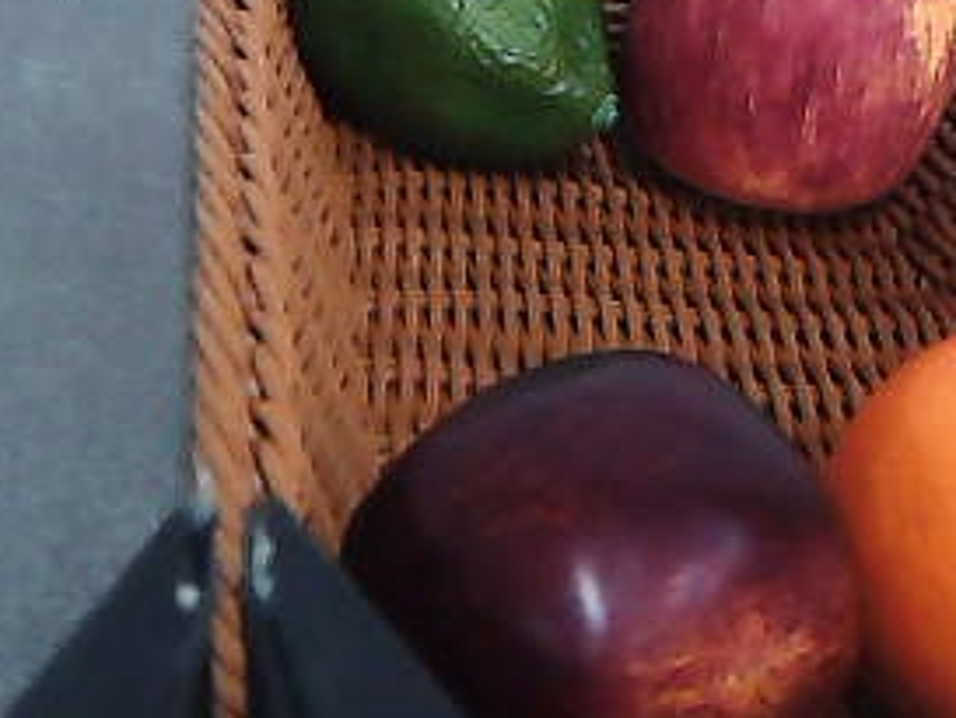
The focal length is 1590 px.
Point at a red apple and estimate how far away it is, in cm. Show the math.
Location: (796, 29)
Edges: (627, 31), (953, 74)
Size in the image = √((953 - 627)² + (74 - 31)²) = 329 px
Real size ≈ 6.8 cm
Distance = focal length · real size / size in the image = 1590 · 6.8 / 329 = 32.9 cm
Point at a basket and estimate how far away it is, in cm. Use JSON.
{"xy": [365, 278], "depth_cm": 33.5}
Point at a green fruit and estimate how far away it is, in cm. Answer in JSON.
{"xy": [446, 22], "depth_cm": 34.8}
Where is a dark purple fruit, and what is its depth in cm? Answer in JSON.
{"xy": [600, 548], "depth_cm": 19.8}
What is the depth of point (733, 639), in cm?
19.7
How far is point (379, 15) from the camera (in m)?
0.356
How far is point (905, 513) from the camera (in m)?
0.225
